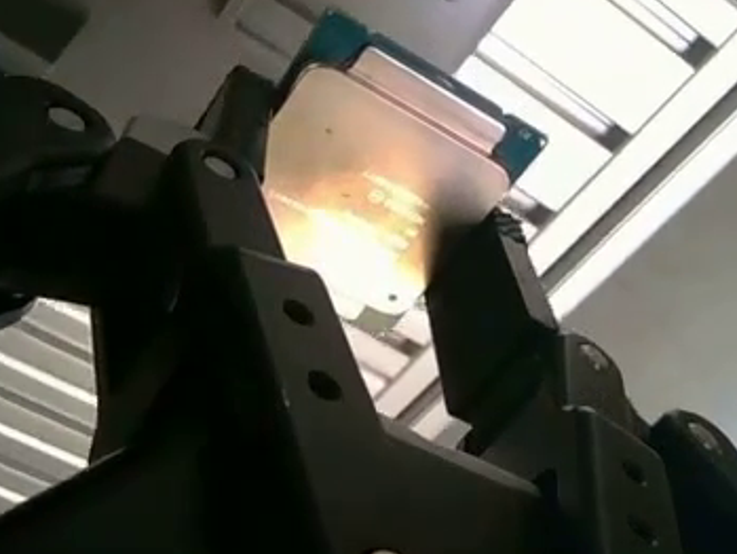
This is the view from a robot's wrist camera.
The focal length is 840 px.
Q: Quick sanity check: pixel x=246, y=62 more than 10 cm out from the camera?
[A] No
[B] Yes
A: [B] Yes
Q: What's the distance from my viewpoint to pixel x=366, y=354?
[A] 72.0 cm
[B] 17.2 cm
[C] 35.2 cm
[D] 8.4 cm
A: [C] 35.2 cm
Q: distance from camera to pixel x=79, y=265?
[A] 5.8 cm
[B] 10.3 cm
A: [B] 10.3 cm
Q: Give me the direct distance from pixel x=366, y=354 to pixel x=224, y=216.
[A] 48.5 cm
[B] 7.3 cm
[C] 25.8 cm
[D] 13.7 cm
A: [C] 25.8 cm
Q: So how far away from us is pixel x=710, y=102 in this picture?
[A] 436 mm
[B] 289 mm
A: [B] 289 mm
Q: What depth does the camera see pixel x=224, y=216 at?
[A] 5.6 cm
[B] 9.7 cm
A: [B] 9.7 cm
